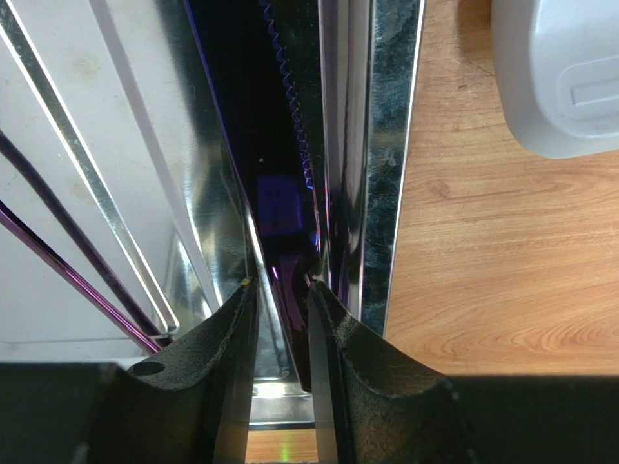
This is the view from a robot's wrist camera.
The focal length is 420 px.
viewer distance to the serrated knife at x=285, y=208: 0.124m.
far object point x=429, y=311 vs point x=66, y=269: Point x=429, y=311.
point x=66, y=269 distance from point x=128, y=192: 0.048m.
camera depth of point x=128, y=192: 0.122m.
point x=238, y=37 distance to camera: 0.089m.
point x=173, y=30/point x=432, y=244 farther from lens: Point x=432, y=244.
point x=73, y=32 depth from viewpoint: 0.090m.
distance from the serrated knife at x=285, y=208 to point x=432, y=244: 0.054m.
